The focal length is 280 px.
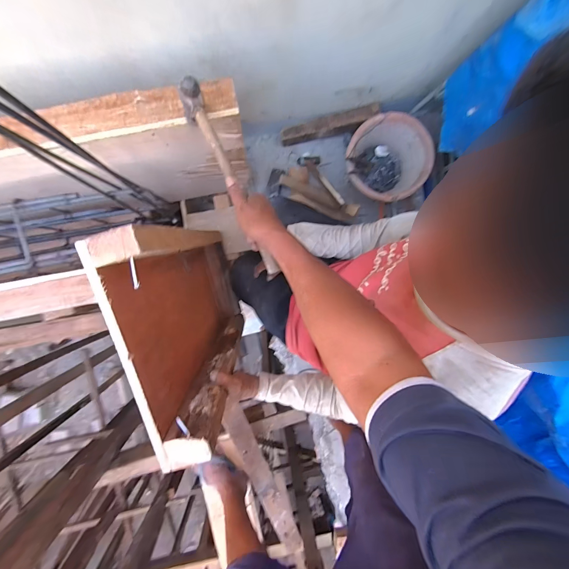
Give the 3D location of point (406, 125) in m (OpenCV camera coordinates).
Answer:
(0.367, -0.480, 0.845)

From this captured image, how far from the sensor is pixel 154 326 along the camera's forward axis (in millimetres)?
442

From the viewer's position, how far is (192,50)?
576 mm

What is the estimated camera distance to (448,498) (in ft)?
0.606

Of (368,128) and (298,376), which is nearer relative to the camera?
(298,376)

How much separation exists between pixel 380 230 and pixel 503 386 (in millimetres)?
431

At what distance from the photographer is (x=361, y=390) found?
289mm

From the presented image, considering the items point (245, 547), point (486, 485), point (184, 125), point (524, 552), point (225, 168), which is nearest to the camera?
point (524, 552)

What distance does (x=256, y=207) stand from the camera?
440 millimetres

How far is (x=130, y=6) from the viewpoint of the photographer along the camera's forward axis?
1.491ft

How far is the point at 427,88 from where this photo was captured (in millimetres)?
868

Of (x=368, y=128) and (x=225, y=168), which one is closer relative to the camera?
(x=225, y=168)

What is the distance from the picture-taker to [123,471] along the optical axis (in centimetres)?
99.8

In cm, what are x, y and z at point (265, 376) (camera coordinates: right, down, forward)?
(-4.0, 19.3, 58.7)

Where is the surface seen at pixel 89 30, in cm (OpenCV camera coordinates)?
(-34.7, -45.1, 50.0)

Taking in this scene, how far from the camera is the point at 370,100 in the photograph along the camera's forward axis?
0.884 meters

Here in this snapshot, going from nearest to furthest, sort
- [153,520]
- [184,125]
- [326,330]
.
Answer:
1. [326,330]
2. [184,125]
3. [153,520]

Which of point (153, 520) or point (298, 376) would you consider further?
point (153, 520)

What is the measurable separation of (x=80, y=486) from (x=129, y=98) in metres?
1.080

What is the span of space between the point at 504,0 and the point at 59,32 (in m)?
0.883

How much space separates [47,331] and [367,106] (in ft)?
4.210

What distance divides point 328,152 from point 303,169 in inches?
5.72
